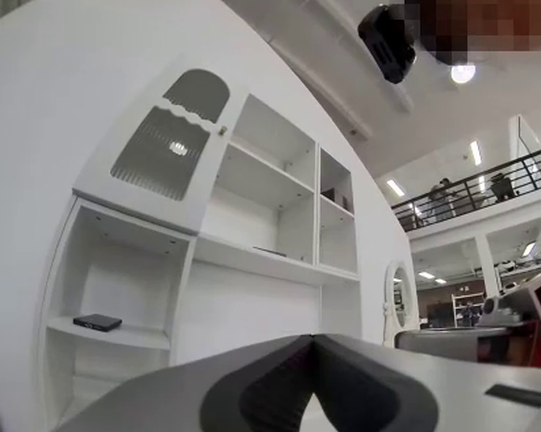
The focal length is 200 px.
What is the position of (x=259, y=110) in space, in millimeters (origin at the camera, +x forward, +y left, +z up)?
(820, 54, 452)

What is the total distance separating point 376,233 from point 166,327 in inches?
65.86

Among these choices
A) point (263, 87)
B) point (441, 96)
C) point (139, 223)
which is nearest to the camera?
point (139, 223)

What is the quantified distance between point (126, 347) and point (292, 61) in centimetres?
479.8

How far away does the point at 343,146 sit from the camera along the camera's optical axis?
173.1 cm

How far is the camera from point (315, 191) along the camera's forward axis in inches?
31.30

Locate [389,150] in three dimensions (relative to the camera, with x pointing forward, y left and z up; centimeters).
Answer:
(458.3, -304.4, 180.7)

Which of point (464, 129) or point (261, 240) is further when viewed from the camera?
point (464, 129)

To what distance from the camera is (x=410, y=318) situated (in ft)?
5.037

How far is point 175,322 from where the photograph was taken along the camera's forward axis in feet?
1.217

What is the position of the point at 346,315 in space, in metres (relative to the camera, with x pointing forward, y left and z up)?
(0.766, -0.331, -0.442)

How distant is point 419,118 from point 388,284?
4554mm

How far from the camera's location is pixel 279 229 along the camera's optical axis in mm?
892

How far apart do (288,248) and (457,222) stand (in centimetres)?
333.0

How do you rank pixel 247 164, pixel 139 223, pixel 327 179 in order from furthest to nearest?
1. pixel 327 179
2. pixel 247 164
3. pixel 139 223

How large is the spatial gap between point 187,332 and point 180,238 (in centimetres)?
34.8

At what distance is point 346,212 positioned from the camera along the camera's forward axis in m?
0.881

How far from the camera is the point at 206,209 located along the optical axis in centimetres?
75.6

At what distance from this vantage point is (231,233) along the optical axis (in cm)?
78.2

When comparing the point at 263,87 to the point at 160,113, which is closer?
the point at 160,113

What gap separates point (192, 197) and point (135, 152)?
176 millimetres

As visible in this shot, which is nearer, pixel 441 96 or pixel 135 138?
pixel 135 138

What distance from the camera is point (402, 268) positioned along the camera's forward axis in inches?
63.02
